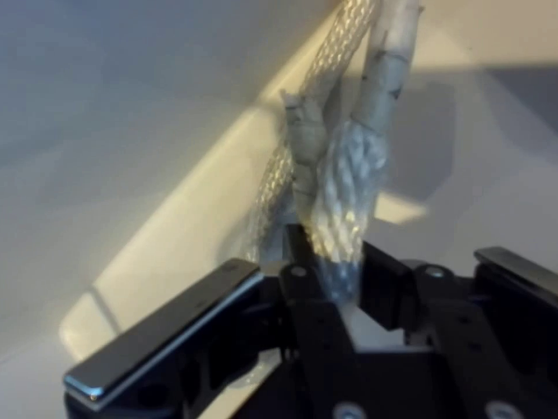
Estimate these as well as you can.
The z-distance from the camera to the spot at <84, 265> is 22.3 cm.
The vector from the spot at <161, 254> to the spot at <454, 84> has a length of 17.0 cm.
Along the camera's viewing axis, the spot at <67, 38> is 9.9 cm out.
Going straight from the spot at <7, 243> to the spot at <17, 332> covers 10.5 cm.
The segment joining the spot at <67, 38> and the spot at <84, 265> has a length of 15.3 cm.
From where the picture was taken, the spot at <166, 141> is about 18.0 cm away.
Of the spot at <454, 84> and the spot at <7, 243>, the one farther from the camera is the spot at <454, 84>.
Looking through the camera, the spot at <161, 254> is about 23.5 cm away.
